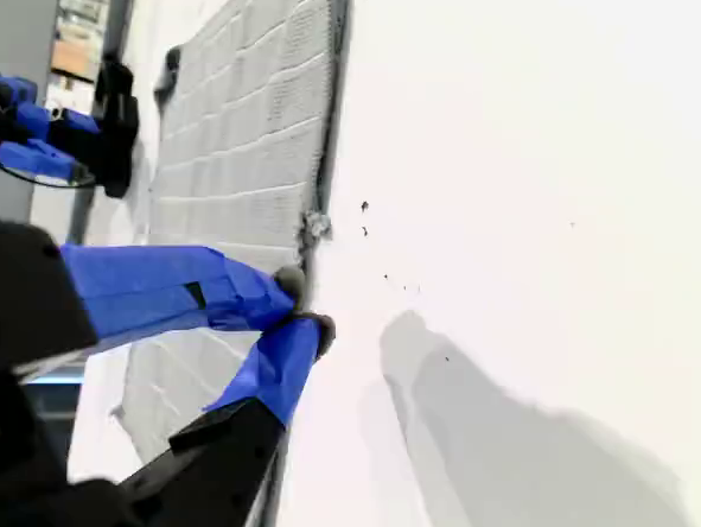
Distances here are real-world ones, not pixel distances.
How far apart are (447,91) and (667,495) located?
11.4 centimetres

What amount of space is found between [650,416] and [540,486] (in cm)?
2.9

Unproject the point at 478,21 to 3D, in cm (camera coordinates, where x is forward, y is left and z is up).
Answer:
(15.1, -3.6, 6.7)

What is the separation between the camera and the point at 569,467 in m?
0.11

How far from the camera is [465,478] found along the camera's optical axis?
5.03 inches

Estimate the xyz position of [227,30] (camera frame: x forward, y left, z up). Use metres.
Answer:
(0.353, 0.080, 0.151)

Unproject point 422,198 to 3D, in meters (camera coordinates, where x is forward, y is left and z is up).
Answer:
(0.158, -0.021, 0.019)

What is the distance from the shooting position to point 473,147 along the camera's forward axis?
5.66 inches

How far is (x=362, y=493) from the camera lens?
6.30 inches

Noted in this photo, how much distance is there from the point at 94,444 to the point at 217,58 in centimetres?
45.4

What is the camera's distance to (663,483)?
0.300 feet

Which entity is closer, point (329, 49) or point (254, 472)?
point (254, 472)

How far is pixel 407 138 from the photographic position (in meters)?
0.17

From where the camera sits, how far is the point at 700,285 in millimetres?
92

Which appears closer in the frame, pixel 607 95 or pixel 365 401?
pixel 607 95

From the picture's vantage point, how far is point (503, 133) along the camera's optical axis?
0.444ft

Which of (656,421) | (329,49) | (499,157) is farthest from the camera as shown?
(329,49)

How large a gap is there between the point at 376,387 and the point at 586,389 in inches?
2.73

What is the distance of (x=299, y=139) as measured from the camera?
229mm

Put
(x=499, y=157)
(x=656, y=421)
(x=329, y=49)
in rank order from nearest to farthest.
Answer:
1. (x=656, y=421)
2. (x=499, y=157)
3. (x=329, y=49)

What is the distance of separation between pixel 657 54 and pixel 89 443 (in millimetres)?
681

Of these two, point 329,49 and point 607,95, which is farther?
point 329,49

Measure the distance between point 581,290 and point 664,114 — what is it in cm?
3.7
